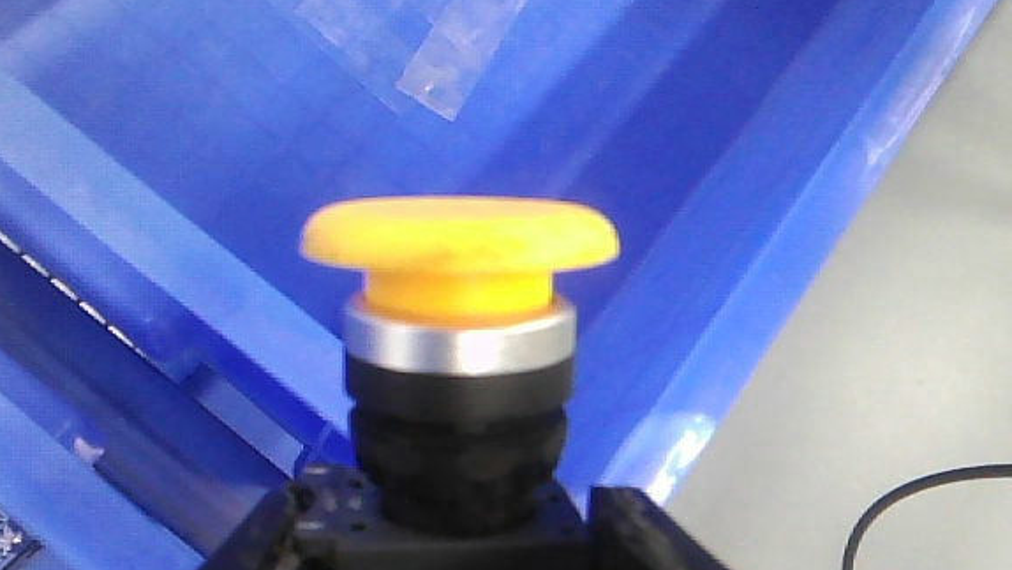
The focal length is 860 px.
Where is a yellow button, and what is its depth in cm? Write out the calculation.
Position in the image: (445, 258)
Edges: (316, 260), (609, 260)
Apparent span = 609 - 316 = 293 px
Actual span ≈ 3.6 cm
Depth = focal length * actual span / apparent span = 860 * 3.6 / 293 = 10.6 cm
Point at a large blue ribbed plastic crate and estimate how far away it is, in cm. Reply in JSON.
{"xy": [194, 94], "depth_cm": 36.8}
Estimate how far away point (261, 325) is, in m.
0.18
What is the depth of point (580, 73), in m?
0.41
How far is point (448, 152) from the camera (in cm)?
38.9
